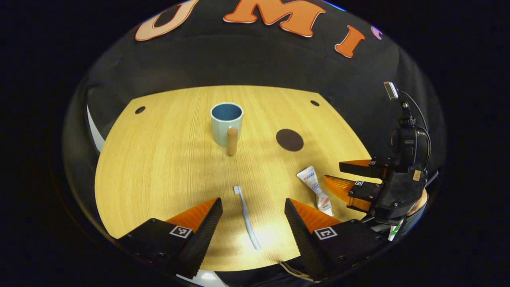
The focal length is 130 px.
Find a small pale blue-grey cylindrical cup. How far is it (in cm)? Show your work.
Location: (227, 112)
Edge pixels: (211, 124), (241, 124)
Size in the image = 241 - 211 = 30 px
True size ≈ 6.8 cm
Depth = focal length × true size / size in the image = 130 × 6.8 / 30 = 29.5 cm
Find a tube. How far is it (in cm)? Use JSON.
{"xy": [307, 175], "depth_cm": 29.6}
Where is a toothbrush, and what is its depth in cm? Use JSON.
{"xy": [238, 191], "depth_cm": 26.1}
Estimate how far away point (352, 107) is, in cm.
53.6
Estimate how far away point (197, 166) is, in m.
0.285
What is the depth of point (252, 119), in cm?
40.1
